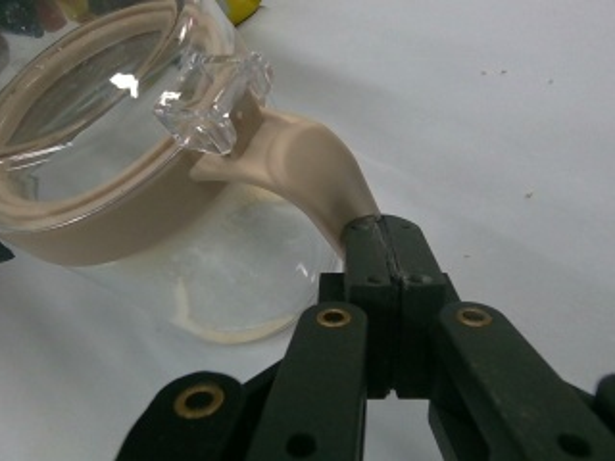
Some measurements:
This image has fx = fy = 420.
Q1. What is the depth value of the surface at (581, 158)?
A1. 15.3cm from the camera.

Q2. which of the surface at (133, 189) and the surface at (498, 212) does the camera see from farther away
A2. The surface at (498, 212).

Q3. Can you tell how far the surface at (502, 129) is from the camera?
A3. Close to 17.2cm.

Q4. Can you tell me whether the surface at (594, 177) or the surface at (243, 73) is closer to the camera?
A4. The surface at (243, 73), by the look of it.

Q5. What's the z-distance of the surface at (416, 358) from the camera?
A5. The camera is 7.5cm from the surface at (416, 358).

Q6. Let me check the distance from the surface at (594, 177) to the surface at (243, 73).
A6. Roughly 13.8cm.

